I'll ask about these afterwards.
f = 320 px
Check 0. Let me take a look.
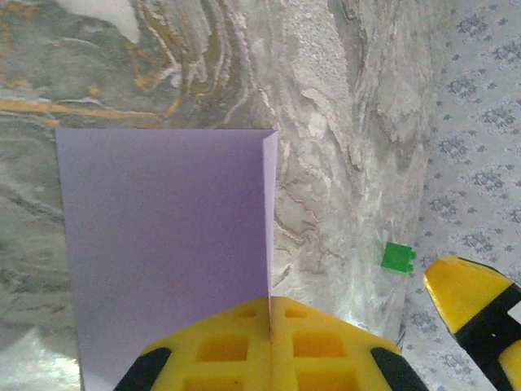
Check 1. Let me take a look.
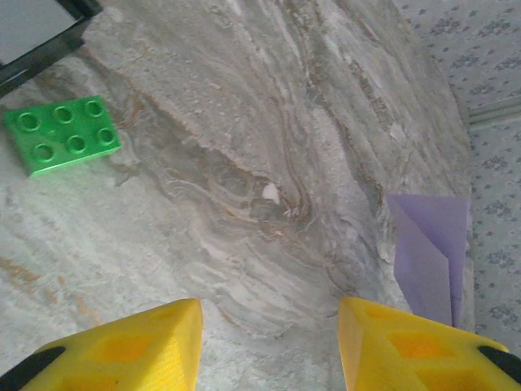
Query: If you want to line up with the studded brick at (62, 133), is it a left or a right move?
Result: left
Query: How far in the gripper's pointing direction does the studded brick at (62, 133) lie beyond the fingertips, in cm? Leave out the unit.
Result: 9.4
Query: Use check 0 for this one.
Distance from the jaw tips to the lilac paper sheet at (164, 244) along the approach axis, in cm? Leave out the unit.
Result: 0.6
